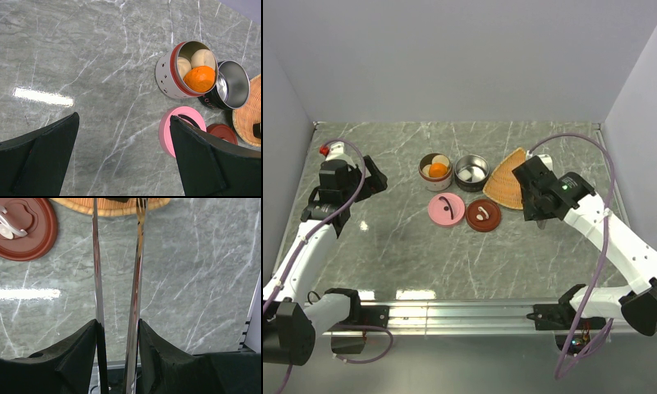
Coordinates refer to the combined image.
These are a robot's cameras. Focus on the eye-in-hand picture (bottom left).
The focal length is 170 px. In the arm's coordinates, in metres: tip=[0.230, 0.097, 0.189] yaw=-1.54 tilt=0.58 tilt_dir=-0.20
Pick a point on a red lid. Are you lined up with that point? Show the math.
Red lid: at (17, 227)
Going straight down, the gripper lands at: (107, 283)
Gap right in the picture ≈ -0.129 m
Gap up in the picture ≈ 0.092 m
Picture right, in the arm's axes = (cos(yaw), sin(yaw)) = (cos(-1.54), sin(-1.54)) = (0.031, -1.000)
Picture up, in the arm's axes = (-sin(yaw), cos(yaw)) = (1.000, 0.031)
Move = gap right × picture right + gap up × picture up = -0.129 × (0.031, -1.000) + 0.092 × (1.000, 0.031) = (0.088, 0.132) m
Goal = tip + move = (0.230, 0.097) + (0.088, 0.132) = (0.318, 0.229) m
Length of the move = √(0.088² + 0.132²) = 0.159 m
Lined up (within 0.02 m)? 0.159 ≥ 0.02, so no
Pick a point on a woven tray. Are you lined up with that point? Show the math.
Woven tray: at (111, 211)
Going straight down, the gripper lands at: (107, 283)
Gap right in the picture ≈ 0.010 m
Gap up in the picture ≈ 0.115 m
Picture right, in the arm's axes = (cos(yaw), sin(yaw)) = (cos(-1.54), sin(-1.54)) = (0.031, -1.000)
Picture up, in the arm's axes = (-sin(yaw), cos(yaw)) = (1.000, 0.031)
Move = gap right × picture right + gap up × picture up = 0.010 × (0.031, -1.000) + 0.115 × (1.000, 0.031) = (0.115, -0.006) m
Goal = tip + move = (0.230, 0.097) + (0.115, -0.006) = (0.345, 0.091) m
Length of the move = √(0.115² + (-0.006)²) = 0.115 m
Lined up (within 0.02 m)? 0.115 ≥ 0.02, so no
